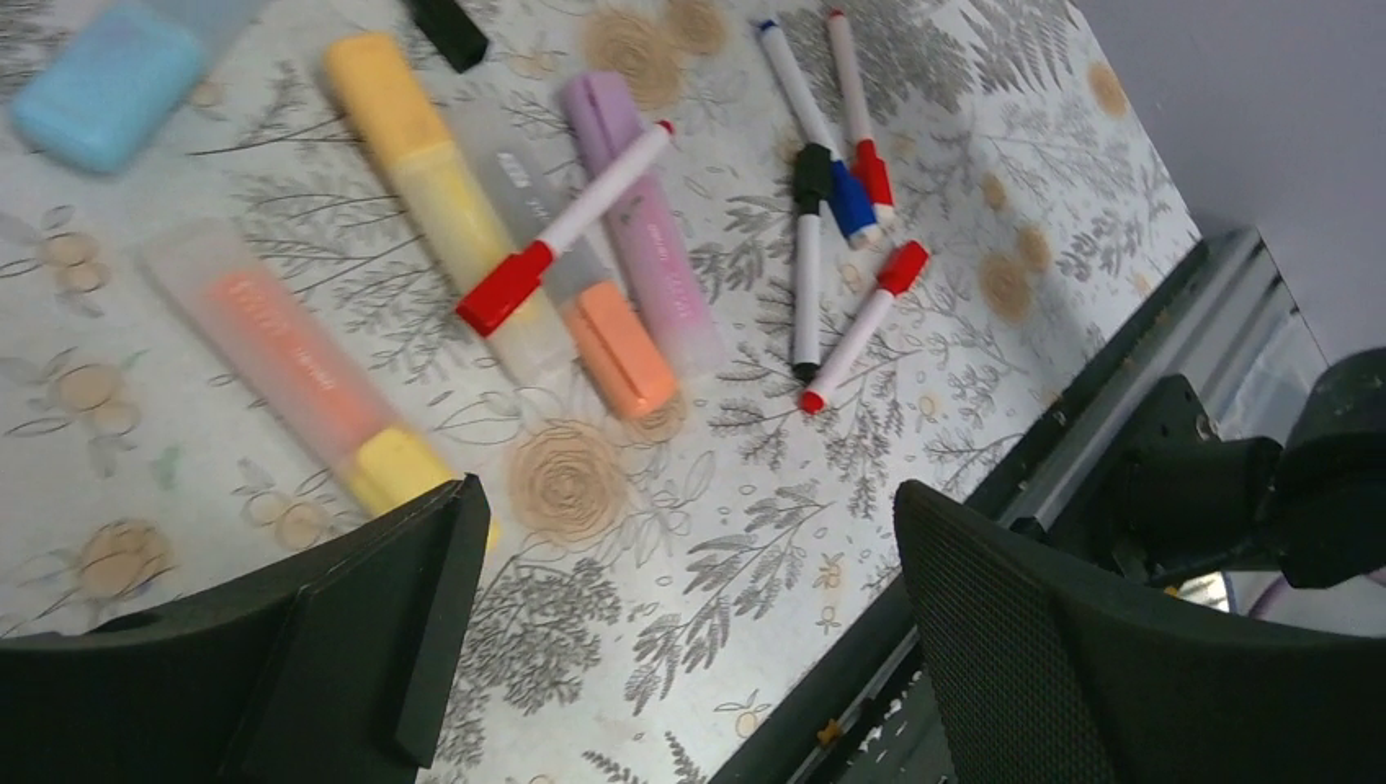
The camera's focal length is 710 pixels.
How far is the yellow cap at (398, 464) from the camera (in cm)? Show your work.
Real span ≈ 2.4 cm
Edge pixels: (350, 490), (430, 447)
Span in the image = √((430 − 350)² + (490 − 447)²) = 91 px
Depth = focal length × real span / span in the image = 710 × 2.4 / 91 = 18.7 cm
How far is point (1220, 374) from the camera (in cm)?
45.7
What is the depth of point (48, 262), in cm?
17.7
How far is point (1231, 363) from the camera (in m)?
0.469
